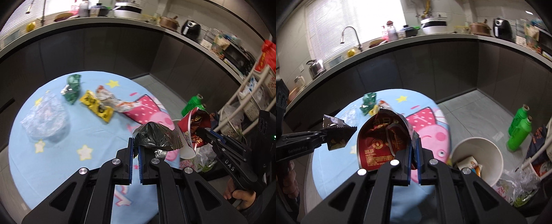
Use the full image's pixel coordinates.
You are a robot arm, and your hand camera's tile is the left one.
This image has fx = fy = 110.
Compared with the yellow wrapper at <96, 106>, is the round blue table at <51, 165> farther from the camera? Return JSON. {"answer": false}
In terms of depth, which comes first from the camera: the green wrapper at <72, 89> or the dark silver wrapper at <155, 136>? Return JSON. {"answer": "dark silver wrapper"}
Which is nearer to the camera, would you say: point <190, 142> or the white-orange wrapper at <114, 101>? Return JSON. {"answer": "point <190, 142>"}
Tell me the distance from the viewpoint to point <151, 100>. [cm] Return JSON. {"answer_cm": 37.0}
